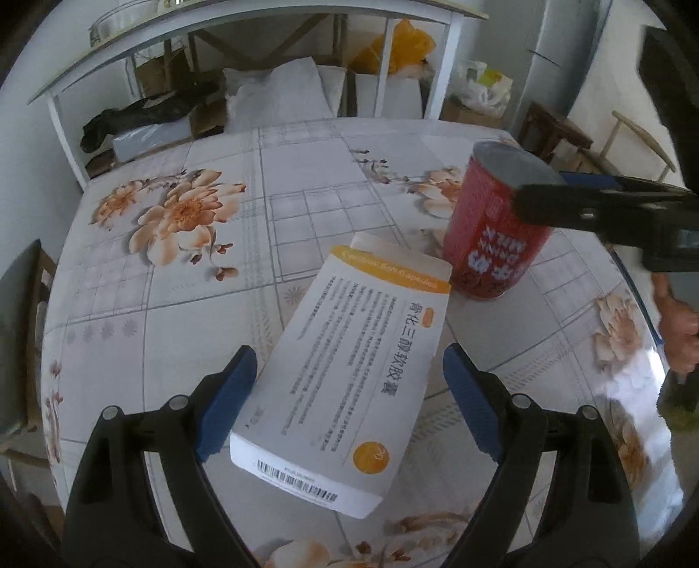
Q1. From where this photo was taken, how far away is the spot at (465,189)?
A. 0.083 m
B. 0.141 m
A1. B

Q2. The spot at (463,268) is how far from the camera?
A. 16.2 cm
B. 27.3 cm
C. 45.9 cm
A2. A

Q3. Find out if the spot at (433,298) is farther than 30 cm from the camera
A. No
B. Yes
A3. A

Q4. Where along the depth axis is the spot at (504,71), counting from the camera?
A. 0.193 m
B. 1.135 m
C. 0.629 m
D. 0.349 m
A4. B

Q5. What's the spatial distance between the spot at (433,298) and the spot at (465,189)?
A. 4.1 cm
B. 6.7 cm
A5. B

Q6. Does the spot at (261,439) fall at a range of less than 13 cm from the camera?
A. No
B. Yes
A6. B

